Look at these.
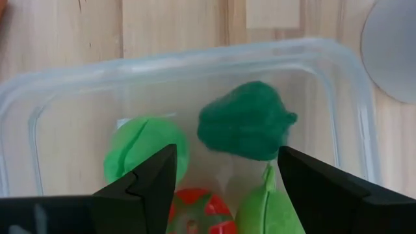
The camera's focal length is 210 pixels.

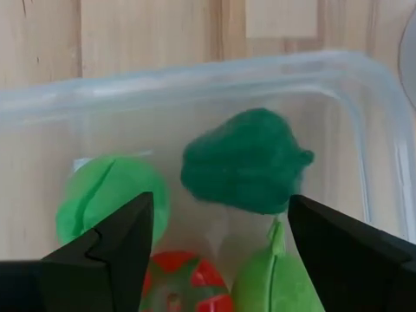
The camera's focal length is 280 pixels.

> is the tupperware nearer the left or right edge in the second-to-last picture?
left
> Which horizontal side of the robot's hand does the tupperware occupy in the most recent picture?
left
